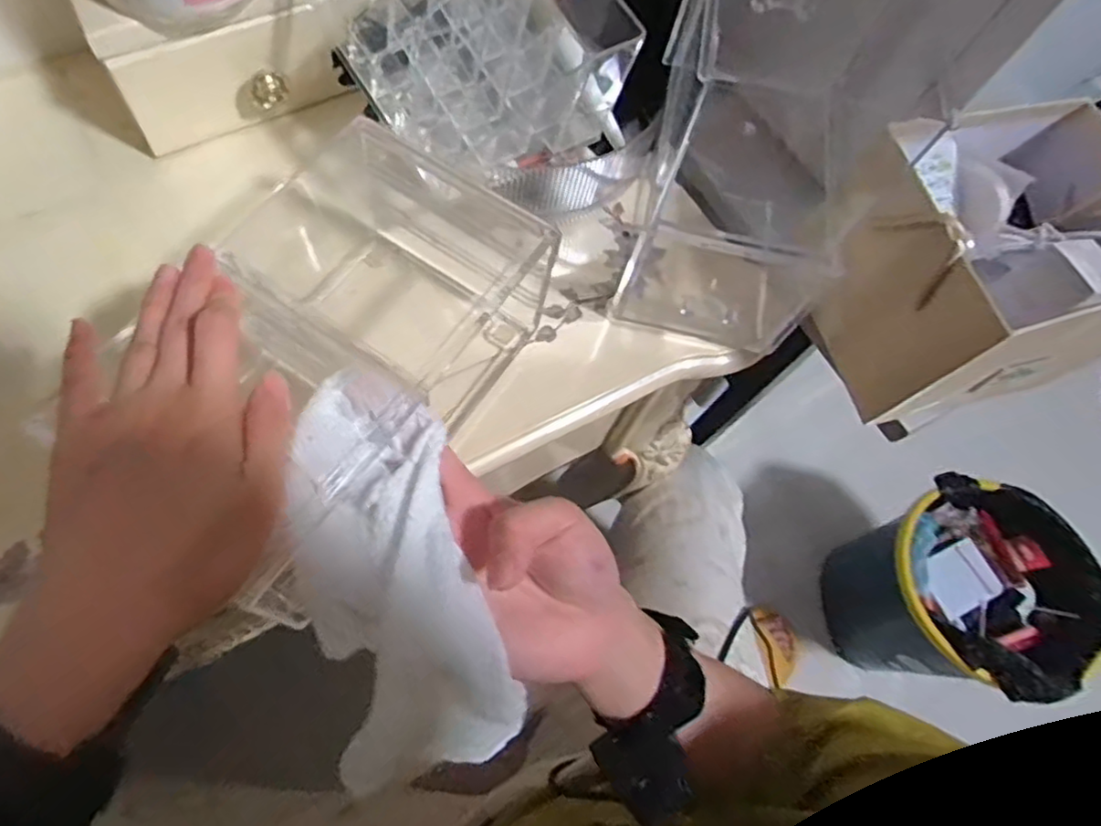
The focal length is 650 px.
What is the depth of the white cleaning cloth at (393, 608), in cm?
28.0
